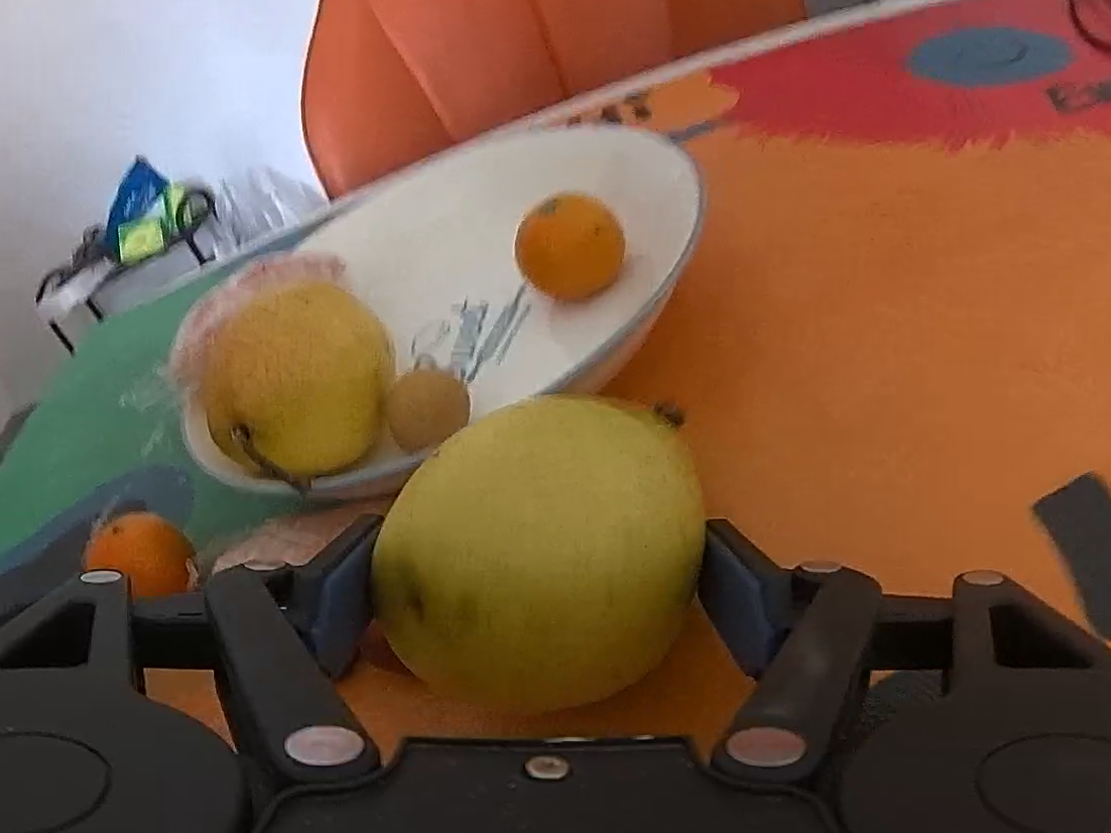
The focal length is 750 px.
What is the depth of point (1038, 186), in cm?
22.8
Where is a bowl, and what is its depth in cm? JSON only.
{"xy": [426, 246], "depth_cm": 32.7}
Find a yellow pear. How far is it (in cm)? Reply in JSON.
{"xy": [538, 556], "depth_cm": 11.0}
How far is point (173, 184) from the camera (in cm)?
186.1
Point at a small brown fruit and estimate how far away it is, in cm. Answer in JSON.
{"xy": [426, 405], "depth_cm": 21.9}
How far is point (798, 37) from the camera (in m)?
0.429
